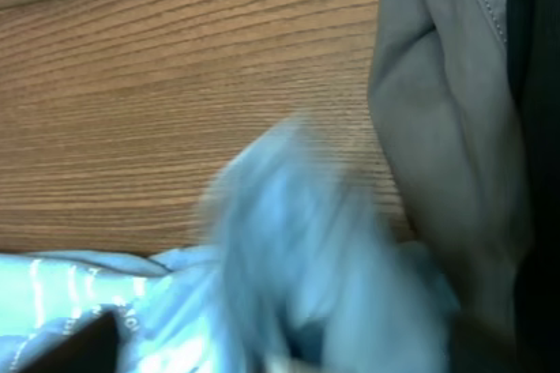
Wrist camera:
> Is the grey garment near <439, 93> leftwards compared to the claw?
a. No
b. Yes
a. No
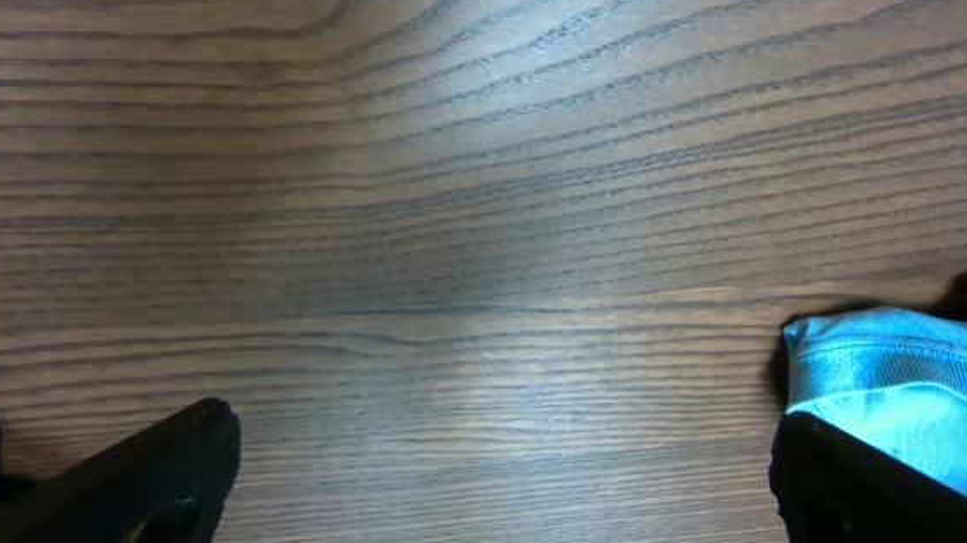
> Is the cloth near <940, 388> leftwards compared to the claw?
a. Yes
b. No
b. No
